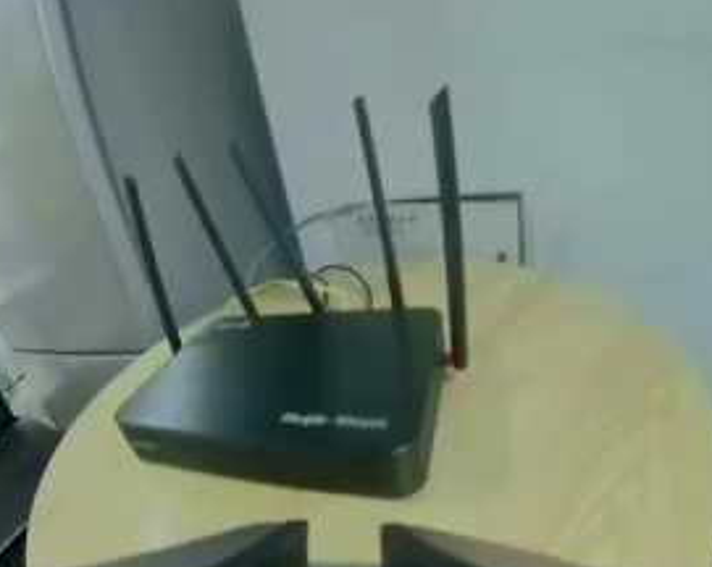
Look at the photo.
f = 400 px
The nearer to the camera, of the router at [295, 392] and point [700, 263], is the router at [295, 392].
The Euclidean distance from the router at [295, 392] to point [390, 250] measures 159 millimetres.
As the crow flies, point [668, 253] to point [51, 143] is 863 millimetres.
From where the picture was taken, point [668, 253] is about 478 millimetres away.
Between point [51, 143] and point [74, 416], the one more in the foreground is point [51, 143].
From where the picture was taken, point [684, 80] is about 388 millimetres away.
